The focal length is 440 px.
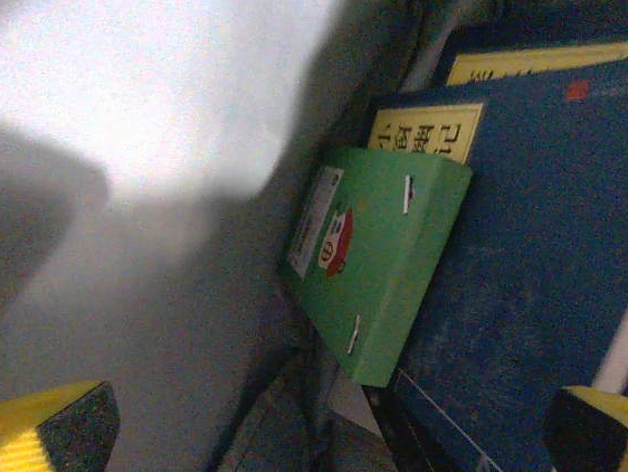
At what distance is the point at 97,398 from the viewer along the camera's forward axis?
8.8cm

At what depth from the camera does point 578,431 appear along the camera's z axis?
0.081 metres

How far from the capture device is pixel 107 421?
0.092 m

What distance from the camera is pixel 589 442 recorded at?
3.05 inches

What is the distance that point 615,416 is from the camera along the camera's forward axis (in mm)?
73

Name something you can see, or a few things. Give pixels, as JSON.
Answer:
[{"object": "small green book", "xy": [383, 260]}]

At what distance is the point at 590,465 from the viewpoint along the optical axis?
0.253ft

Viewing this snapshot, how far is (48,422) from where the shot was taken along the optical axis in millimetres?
74

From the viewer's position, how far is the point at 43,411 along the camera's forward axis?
3.01 inches
